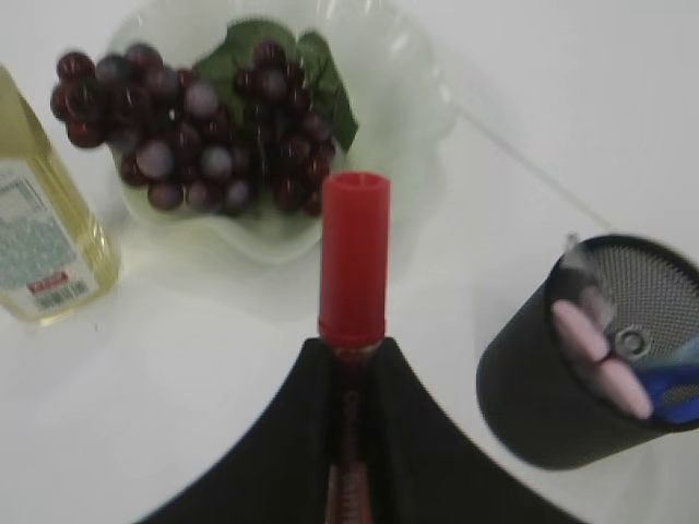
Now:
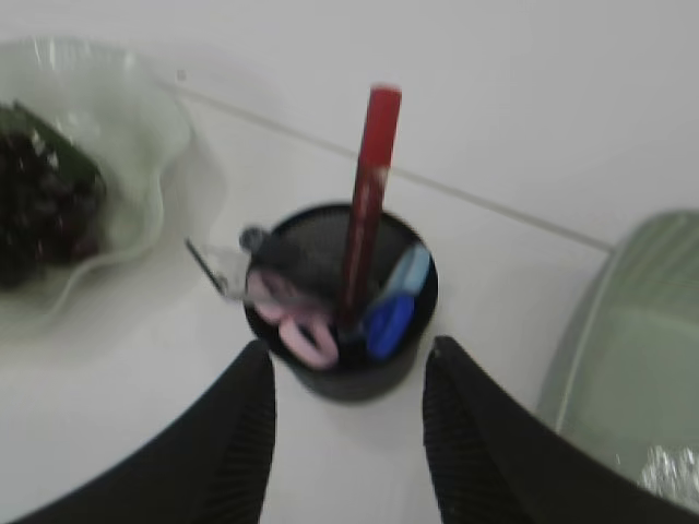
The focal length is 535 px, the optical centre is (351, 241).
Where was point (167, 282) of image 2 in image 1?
hidden
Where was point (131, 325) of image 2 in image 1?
hidden
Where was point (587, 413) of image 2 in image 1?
out of view
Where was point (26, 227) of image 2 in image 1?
[285, 164]
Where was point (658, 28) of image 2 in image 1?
out of view
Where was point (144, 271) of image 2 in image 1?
hidden
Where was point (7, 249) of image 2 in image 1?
[258, 178]
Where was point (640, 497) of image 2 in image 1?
on the gripper
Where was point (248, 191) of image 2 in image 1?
[466, 204]
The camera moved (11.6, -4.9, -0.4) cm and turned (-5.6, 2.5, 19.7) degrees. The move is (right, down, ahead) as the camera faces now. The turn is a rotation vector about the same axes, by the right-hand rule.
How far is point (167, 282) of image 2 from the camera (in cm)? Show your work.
Match in image 1: hidden, so can't triangulate
Estimated depth ≈ 34.5 cm
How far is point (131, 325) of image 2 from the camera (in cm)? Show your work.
Match in image 1: hidden, so can't triangulate
Estimated depth ≈ 33.4 cm
